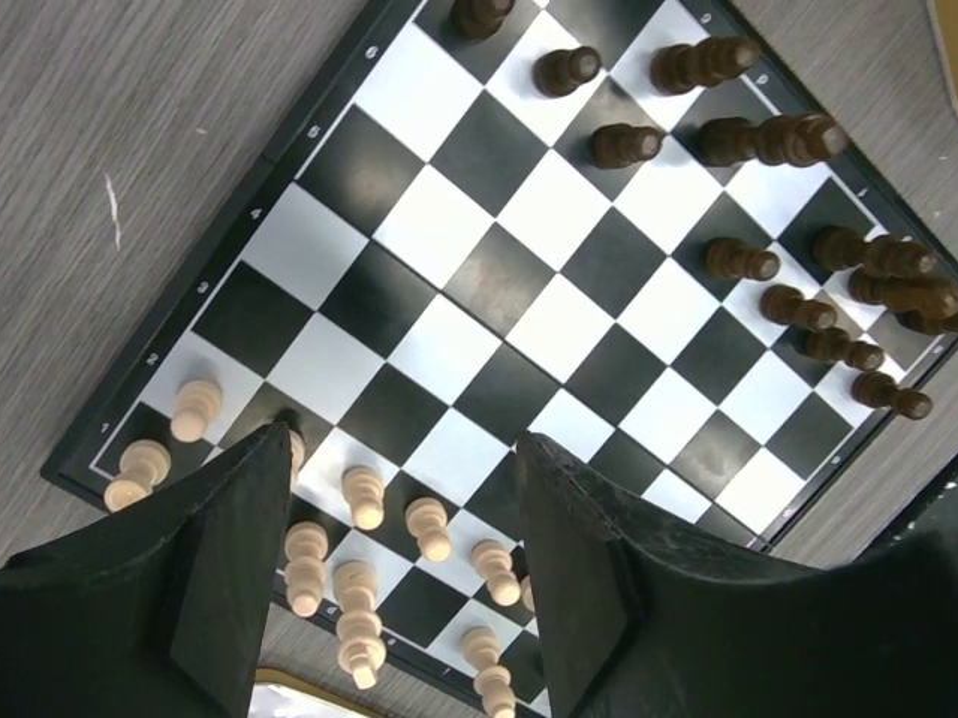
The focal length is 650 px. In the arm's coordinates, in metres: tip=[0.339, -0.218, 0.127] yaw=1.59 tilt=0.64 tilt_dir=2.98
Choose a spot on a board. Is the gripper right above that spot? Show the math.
Board: pixel (445, 292)
Spot straight below the gripper: (368, 348)
Offset right in the image ≈ 0.028 m
Offset up in the image ≈ 0.020 m
Image right, in the arm's axes = (cos(yaw), sin(yaw)) = (cos(1.59), sin(1.59)) = (-0.019, 1.000)
Image up, in the arm's axes = (-sin(yaw), cos(yaw)) = (-1.000, -0.019)
Move = offset right × image right + offset up × image up = 0.028 × (-0.019, 1.000) + 0.020 × (-1.000, -0.019) = (-0.021, 0.028) m
Target = tip + move = (0.339, -0.218) + (-0.021, 0.028) = (0.318, -0.190) m
Length of the move = √((-0.021)² + 0.028²) = 0.035 m
Lined up (within 0.02 m)? 0.035 ≥ 0.02, so no
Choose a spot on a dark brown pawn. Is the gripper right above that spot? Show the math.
Dark brown pawn: pixel (876, 389)
Spot straight below the gripper: (368, 348)
Offset right in the image ≈ 0.213 m
Offset up in the image ≈ -0.022 m
Image right, in the arm's axes = (cos(yaw), sin(yaw)) = (cos(1.59), sin(1.59)) = (-0.019, 1.000)
Image up, in the arm's axes = (-sin(yaw), cos(yaw)) = (-1.000, -0.019)
Move = offset right × image right + offset up × image up = 0.213 × (-0.019, 1.000) + (-0.022) × (-1.000, -0.019) = (0.018, 0.213) m
Target = tip + move = (0.339, -0.218) + (0.018, 0.213) = (0.357, -0.005) m
Length of the move = √(0.018² + 0.213²) = 0.214 m
Lined up (within 0.02 m)? 0.214 ≥ 0.02, so no
